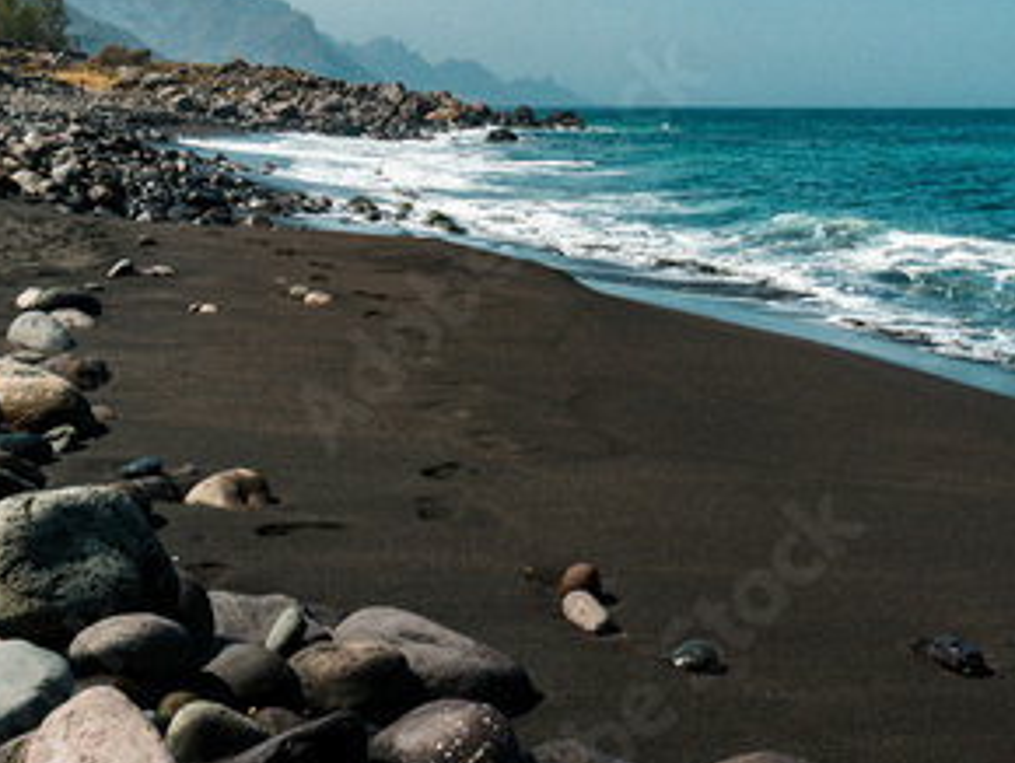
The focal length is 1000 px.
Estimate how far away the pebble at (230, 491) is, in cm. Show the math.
Endpoints: (183, 498), (276, 498)
True span: about 36.9 cm
Span in pixels = 276 - 183 = 93 px
Distance = focal length * true span / span in pixels = 1000 * 36.9 / 93 = 396.8 cm
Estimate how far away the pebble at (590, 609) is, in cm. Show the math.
Endpoints: (563, 594), (613, 631)
True span: about 20.1 cm
Span in pixels = sqrt((613 - 563)^2 + (631 - 594)^2) = 62 px
Distance = focal length * true span / span in pixels = 1000 * 20.1 / 62 = 324.2 cm
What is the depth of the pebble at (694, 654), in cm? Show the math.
Endpoints: (669, 657), (722, 657)
True span: about 16.3 cm
Span in pixels = 722 - 669 = 53 px
Distance = focal length * true span / span in pixels = 1000 * 16.3 / 53 = 307.5 cm
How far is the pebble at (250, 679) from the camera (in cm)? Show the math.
Endpoints: (198, 679), (299, 681)
True span: about 24.4 cm
Span in pixels = sqrt((299 - 198)^2 + (681 - 679)^2) = 101 px
Distance = focal length * true span / span in pixels = 1000 * 24.4 / 101 = 241.6 cm
